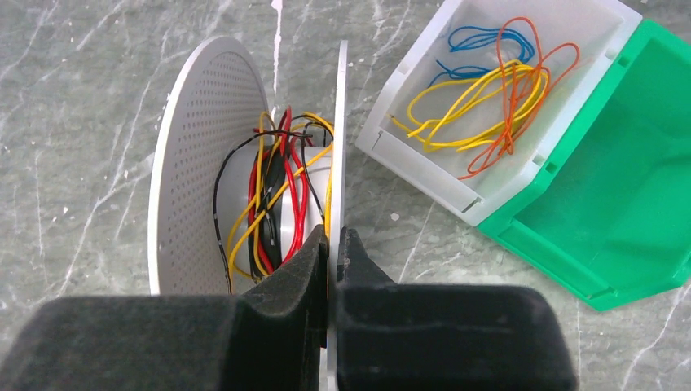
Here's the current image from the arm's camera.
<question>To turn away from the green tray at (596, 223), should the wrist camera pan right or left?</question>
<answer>left</answer>
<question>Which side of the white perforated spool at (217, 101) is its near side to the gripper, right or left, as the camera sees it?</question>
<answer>right</answer>
